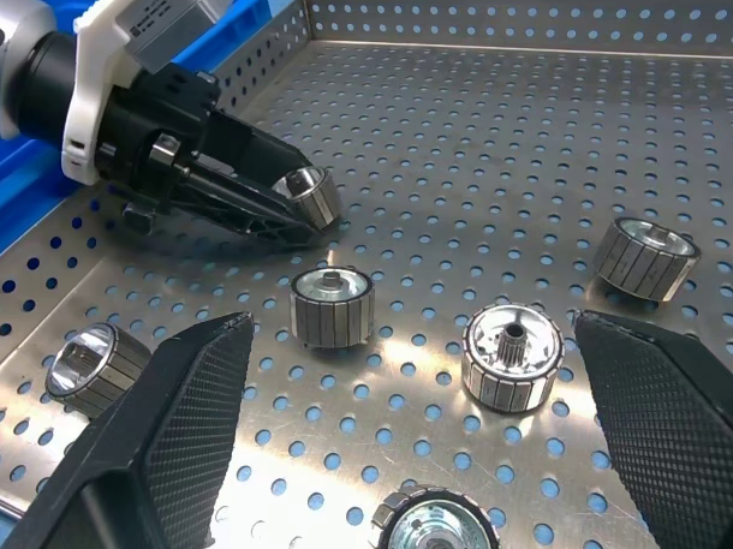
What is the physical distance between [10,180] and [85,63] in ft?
0.29

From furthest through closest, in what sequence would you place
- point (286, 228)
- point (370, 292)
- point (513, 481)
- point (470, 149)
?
point (470, 149), point (286, 228), point (370, 292), point (513, 481)

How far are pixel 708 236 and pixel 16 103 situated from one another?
1.110 feet

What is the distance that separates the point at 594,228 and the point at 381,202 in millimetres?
119

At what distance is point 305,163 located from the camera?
282mm

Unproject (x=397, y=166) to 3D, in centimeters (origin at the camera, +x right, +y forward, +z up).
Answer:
(2.0, 30.9, 7.0)

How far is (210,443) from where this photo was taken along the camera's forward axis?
0.08m

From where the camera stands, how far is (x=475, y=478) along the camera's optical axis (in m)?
0.18

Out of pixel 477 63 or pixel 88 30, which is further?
pixel 477 63

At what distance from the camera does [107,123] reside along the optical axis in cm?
20.8

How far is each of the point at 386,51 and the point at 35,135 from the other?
0.992 ft

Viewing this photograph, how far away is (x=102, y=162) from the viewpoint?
0.711ft

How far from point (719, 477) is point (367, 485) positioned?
0.447 feet

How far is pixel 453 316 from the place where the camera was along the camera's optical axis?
0.23 m

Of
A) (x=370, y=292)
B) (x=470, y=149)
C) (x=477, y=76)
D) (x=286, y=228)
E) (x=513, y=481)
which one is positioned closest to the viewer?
(x=513, y=481)

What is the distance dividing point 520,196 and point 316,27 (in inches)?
11.41

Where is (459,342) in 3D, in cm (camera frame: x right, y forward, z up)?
(4.3, 21.7, -3.1)

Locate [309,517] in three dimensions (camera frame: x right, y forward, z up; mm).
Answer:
(-21, 173, -89)

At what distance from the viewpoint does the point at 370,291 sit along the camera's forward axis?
20.6cm

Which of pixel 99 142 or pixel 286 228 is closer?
pixel 99 142

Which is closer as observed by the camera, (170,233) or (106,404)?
(106,404)

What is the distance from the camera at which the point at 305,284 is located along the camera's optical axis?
0.21 m

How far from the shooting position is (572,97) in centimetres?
34.4
